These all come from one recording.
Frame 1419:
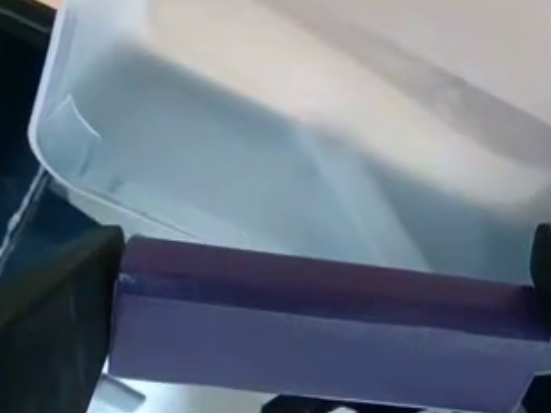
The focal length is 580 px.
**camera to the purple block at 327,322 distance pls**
9.9 centimetres

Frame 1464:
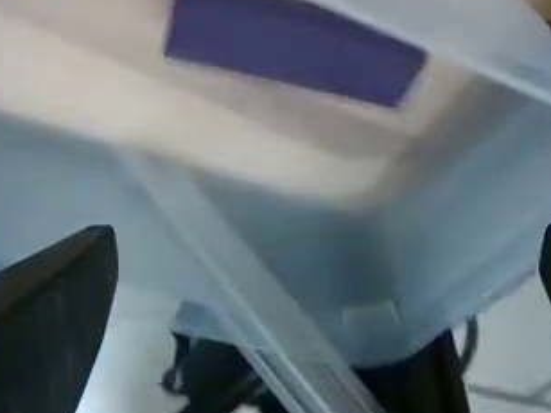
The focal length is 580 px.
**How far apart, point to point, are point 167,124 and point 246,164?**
3.4 centimetres

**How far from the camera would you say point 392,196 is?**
23.3 centimetres

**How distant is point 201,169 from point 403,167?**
7.7 centimetres

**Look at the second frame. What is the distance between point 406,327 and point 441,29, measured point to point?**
12.7 centimetres

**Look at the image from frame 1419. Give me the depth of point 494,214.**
23.6 centimetres

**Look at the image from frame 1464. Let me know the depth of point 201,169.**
22.3 centimetres

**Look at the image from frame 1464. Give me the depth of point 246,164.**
22.3 centimetres

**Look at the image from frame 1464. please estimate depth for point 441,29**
11.2 centimetres

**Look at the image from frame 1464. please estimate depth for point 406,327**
21.2 centimetres

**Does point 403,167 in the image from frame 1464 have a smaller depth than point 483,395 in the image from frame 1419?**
no

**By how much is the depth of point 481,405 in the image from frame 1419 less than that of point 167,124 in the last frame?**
9.9 centimetres

